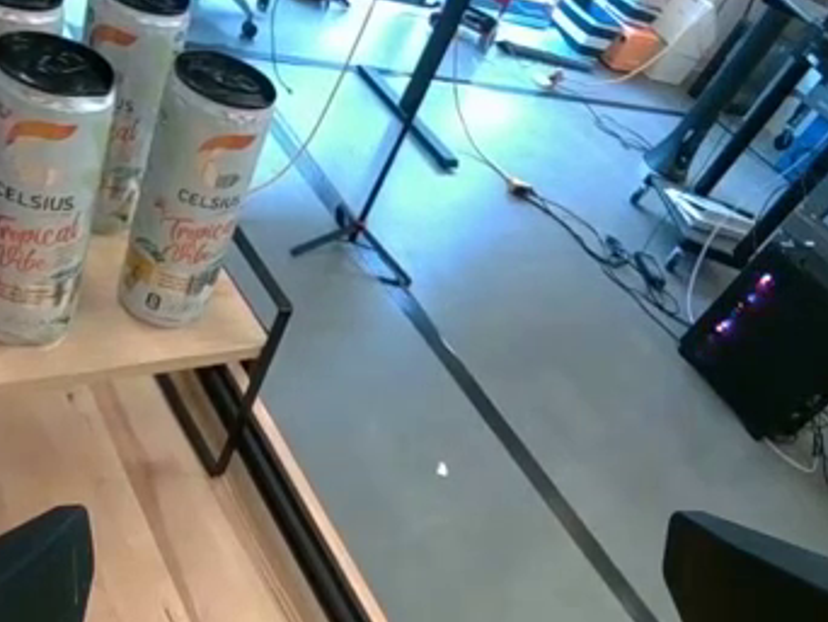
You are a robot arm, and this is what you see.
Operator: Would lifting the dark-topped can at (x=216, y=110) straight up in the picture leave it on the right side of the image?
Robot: no
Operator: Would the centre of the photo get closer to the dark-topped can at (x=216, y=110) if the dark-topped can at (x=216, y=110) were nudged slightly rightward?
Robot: yes
